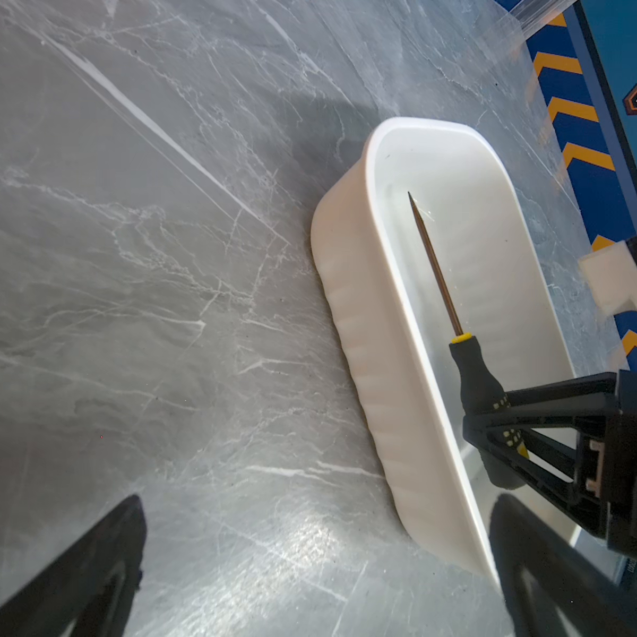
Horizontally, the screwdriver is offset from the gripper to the right.
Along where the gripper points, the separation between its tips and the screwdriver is 4.8 inches.
